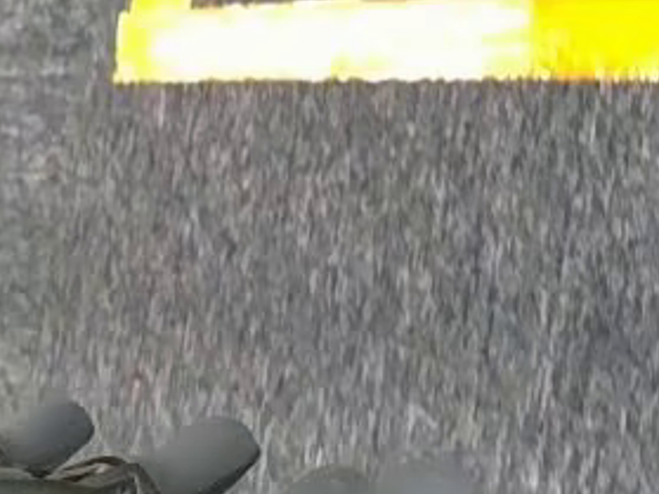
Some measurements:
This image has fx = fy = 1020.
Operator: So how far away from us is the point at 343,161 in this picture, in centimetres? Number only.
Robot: 74.4
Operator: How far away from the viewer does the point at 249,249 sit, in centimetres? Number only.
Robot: 76.5
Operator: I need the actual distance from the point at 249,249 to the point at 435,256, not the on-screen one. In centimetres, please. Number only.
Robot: 14.5
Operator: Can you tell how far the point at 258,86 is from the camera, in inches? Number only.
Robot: 30.9
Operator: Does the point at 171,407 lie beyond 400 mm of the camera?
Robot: Yes.
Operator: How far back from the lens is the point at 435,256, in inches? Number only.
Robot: 27.7
